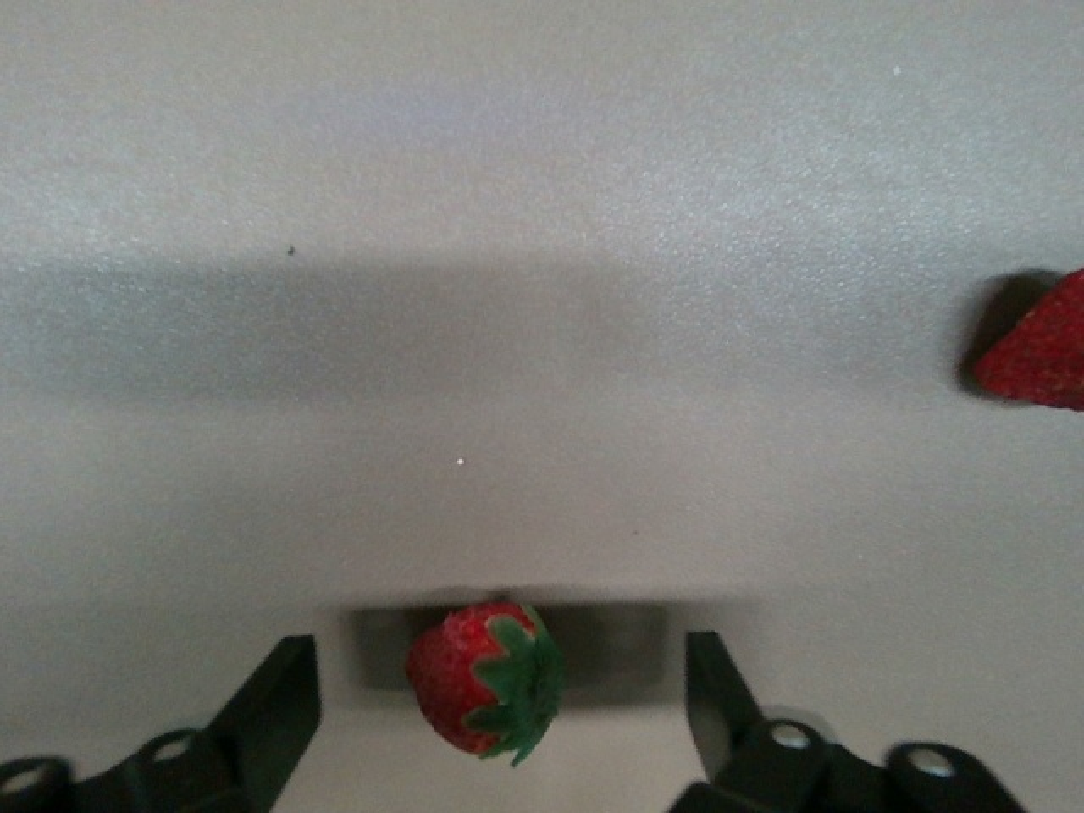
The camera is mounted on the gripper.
Give your best guess for how wide the strawberry at pixel (483,681) is.
(1) 3.2 centimeters
(2) 1.5 centimeters
Answer:
(1) 3.2 centimeters
